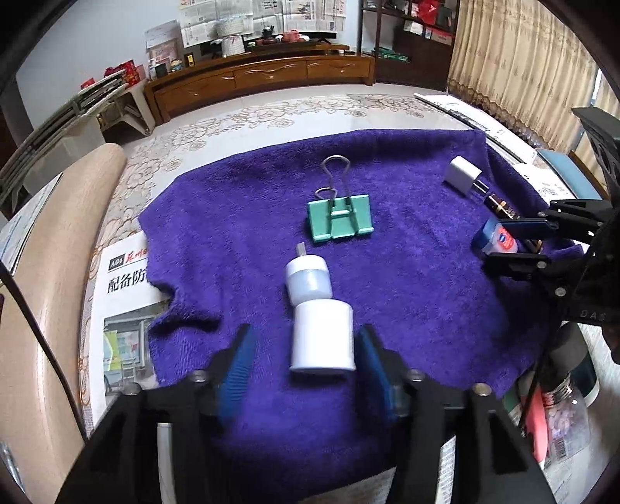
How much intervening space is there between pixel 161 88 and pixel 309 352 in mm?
1982

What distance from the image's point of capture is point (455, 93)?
1.69m

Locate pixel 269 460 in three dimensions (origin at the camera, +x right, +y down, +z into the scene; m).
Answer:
(-0.017, 0.090, 0.085)

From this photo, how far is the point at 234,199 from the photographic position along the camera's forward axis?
16.8 cm

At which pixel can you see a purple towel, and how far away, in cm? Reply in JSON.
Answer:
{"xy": [240, 217], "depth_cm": 16.4}

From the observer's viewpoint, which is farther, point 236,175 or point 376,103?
point 376,103

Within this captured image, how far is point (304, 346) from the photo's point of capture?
0.10 metres

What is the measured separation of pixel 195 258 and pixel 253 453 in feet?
0.36

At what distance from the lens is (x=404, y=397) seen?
6.3 cm

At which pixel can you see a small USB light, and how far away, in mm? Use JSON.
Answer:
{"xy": [308, 279], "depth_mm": 118}

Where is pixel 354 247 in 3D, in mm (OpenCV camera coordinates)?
(32, -15, 154)

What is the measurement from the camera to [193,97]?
1.28 metres

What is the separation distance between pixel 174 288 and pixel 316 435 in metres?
0.10

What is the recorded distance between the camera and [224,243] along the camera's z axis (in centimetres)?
15.1

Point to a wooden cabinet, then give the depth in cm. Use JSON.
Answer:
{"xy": [264, 78], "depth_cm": 134.1}

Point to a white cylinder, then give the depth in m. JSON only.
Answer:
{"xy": [322, 335], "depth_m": 0.099}

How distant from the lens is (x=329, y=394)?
0.11 meters

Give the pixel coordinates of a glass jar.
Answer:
(566, 419)

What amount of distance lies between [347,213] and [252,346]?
0.327 feet

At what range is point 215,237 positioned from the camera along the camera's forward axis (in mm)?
152

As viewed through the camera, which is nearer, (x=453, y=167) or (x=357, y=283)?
(x=357, y=283)

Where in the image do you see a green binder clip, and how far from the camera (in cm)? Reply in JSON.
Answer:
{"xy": [340, 221], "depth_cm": 15.3}

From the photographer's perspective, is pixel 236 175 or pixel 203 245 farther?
pixel 236 175
